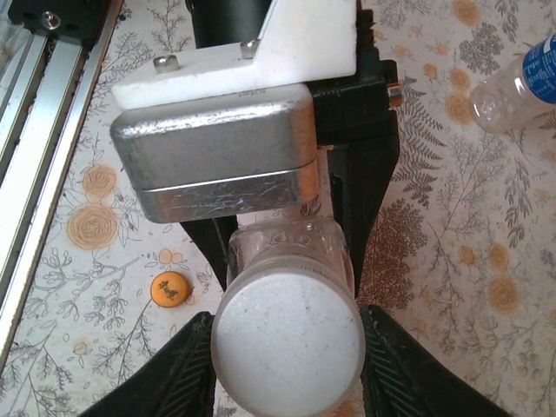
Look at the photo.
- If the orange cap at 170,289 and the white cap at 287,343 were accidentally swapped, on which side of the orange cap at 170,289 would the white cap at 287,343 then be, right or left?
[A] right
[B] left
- [B] left
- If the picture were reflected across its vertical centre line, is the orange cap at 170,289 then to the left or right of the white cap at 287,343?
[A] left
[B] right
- [B] right
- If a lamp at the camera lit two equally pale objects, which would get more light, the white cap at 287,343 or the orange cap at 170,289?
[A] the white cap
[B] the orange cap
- [A] the white cap
